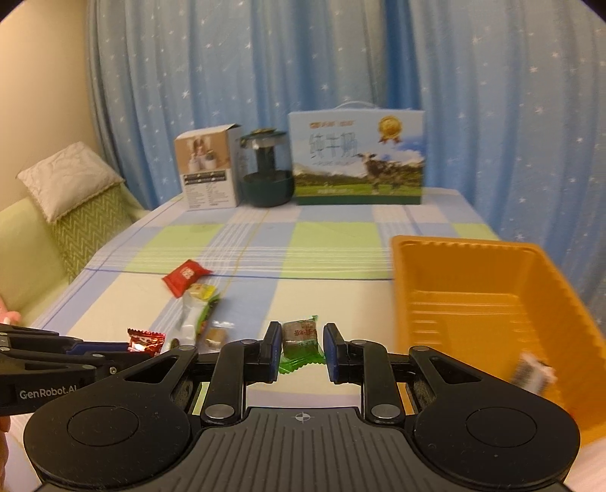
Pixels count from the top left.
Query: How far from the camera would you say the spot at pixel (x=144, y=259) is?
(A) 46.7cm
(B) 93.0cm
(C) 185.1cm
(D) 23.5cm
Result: A
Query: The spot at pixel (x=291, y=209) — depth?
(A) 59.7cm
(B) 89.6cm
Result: A
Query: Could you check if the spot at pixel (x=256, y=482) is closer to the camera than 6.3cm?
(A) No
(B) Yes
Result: B
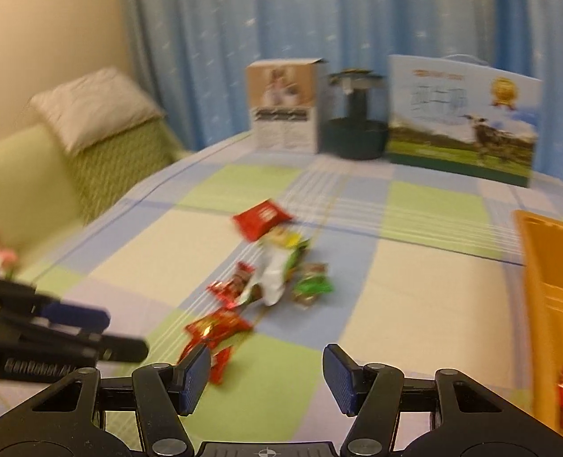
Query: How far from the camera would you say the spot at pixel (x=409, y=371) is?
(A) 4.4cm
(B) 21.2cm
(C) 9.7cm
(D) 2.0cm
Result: B
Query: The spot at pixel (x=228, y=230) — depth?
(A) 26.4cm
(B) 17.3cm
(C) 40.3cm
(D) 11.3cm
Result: C
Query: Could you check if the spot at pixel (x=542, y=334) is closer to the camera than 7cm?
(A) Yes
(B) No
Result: B
